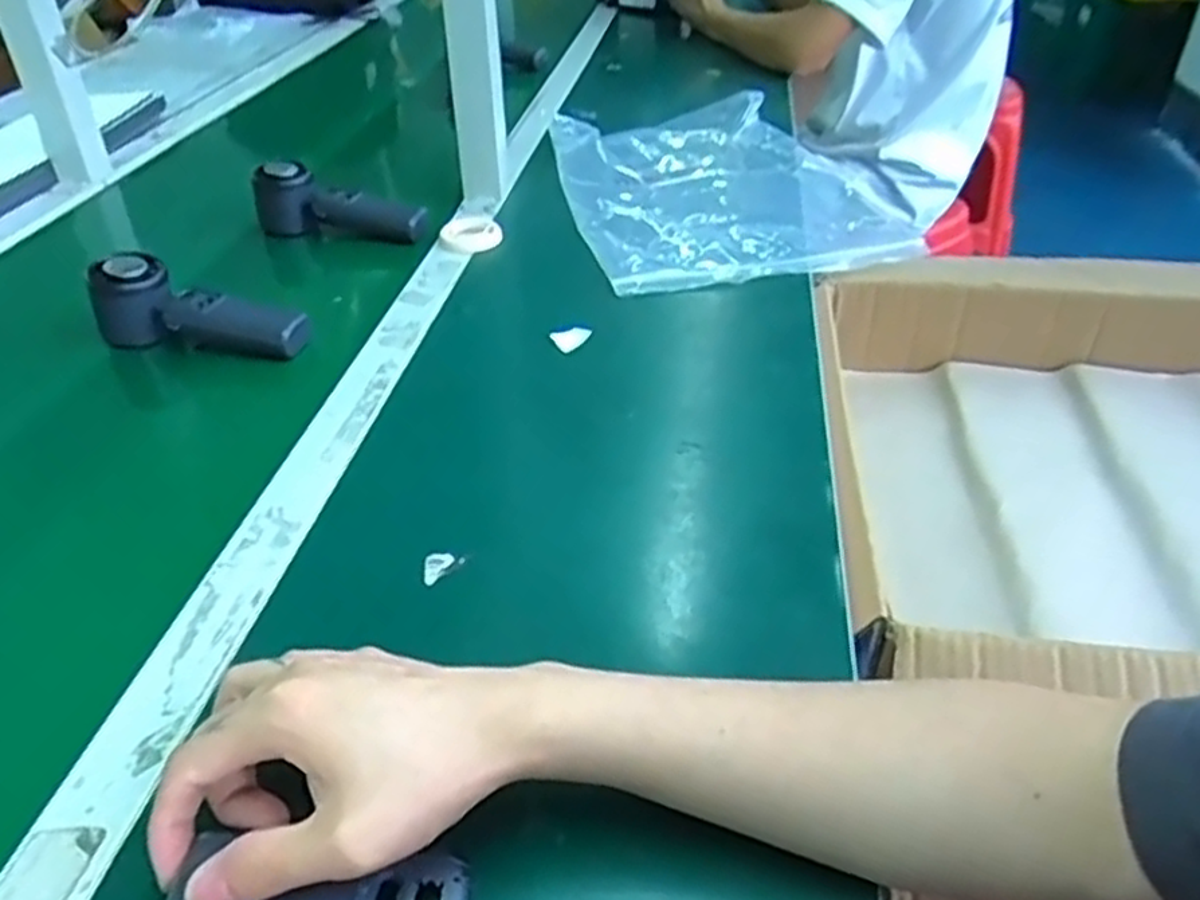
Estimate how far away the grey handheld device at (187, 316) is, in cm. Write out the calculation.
Endpoints: (90, 297), (305, 314)
Real span ≈ 16.4 cm
Span in pixels = √((305 - 90)² + (314 - 297)²) = 216 px
Focal length ≈ 910 px
Depth = focal length · real span / span in pixels = 910 · 16.4 / 216 = 69.1 cm
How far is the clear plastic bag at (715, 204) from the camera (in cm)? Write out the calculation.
Endpoints: (593, 255), (906, 213)
Real span ≈ 32.2 cm
Span in pixels = √((906 - 593)² + (255 - 213)²) = 316 px
Depth = focal length · real span / span in pixels = 910 · 32.2 / 316 = 92.7 cm
